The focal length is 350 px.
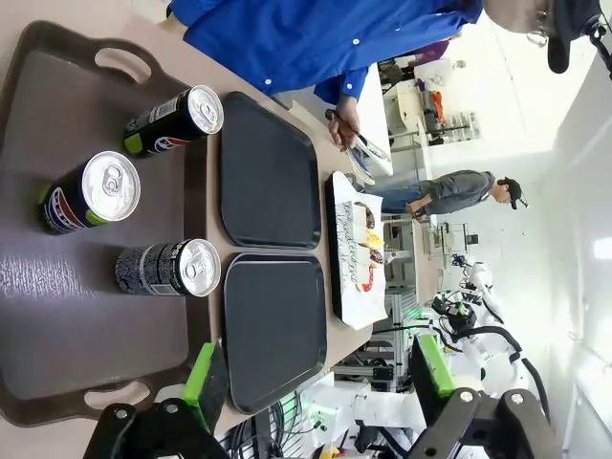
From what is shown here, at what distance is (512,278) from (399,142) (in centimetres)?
199.9

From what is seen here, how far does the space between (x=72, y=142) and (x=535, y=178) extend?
406.6 cm

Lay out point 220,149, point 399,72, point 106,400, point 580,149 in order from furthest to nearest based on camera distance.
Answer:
point 399,72 > point 580,149 > point 220,149 > point 106,400

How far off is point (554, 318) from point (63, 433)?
4.205 metres

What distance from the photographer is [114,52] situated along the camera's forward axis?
336mm

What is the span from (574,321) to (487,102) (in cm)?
268.5

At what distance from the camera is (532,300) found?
10.601ft

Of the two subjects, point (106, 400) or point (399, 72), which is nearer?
point (106, 400)

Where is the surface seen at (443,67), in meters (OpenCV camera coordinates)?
(1.677, -2.038, 3.674)

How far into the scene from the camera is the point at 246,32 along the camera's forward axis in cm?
57.3

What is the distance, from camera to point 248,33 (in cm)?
57.6

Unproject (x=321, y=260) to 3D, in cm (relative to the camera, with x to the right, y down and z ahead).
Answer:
(3.7, 6.1, 80.2)

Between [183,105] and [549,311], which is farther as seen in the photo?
[549,311]

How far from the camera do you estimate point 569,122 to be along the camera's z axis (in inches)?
113.47

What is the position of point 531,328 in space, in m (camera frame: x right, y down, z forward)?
(2.527, 1.057, 3.220)

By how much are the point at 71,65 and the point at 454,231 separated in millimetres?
3735

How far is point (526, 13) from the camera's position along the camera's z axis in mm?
438

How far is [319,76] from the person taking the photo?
683mm

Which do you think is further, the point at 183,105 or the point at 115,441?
the point at 183,105

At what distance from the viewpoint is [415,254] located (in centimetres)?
268.4

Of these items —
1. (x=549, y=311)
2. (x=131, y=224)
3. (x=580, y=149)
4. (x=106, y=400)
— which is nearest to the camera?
(x=106, y=400)

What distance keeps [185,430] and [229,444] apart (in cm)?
71.0

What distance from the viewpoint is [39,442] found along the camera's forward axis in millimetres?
217
